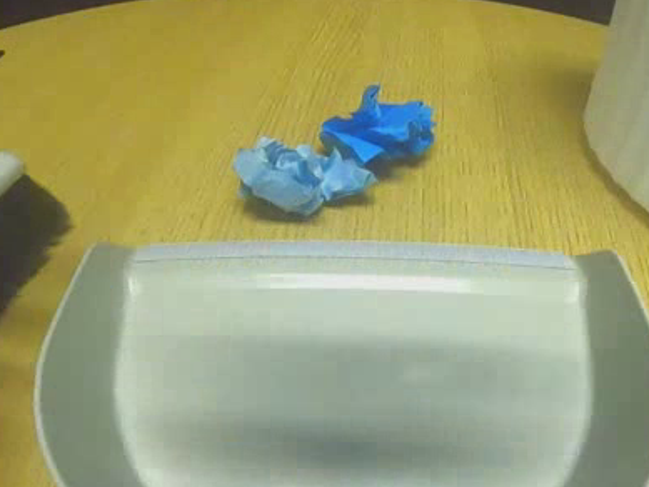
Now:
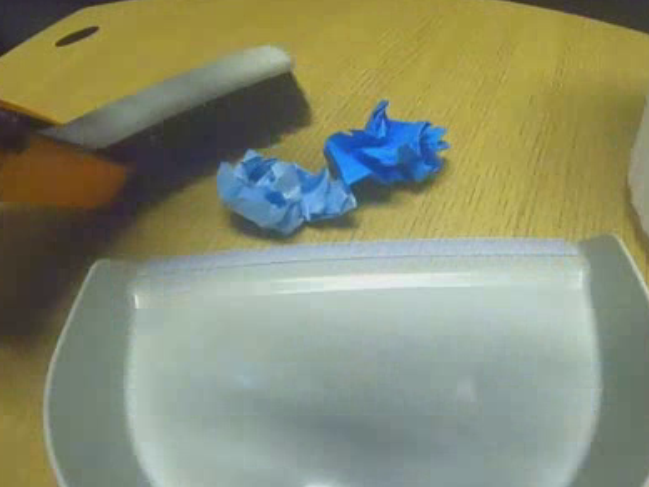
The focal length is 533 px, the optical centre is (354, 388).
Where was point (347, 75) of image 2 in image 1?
[299, 70]
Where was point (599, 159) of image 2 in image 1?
[553, 126]
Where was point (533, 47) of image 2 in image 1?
[457, 32]
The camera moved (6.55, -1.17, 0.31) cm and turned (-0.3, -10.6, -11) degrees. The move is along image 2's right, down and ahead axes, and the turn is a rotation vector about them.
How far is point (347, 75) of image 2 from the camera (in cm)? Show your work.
In image 1: (299, 70)
Lens distortion: too large to triangulate
Depth ≈ 27.0 cm
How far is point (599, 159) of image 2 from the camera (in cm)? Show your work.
In image 1: (553, 126)
Lens distortion: too large to triangulate
Depth ≈ 22.4 cm
